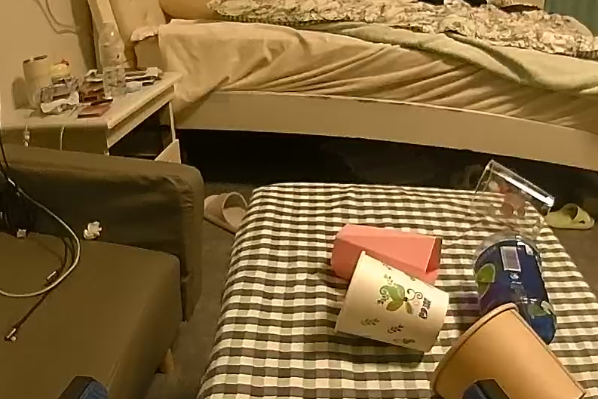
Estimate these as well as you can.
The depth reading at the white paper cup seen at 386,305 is 35.2 centimetres.
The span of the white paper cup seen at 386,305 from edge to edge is 5.7 centimetres.
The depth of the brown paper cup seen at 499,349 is 28.0 centimetres.
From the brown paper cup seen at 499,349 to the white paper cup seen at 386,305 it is 9.9 centimetres.
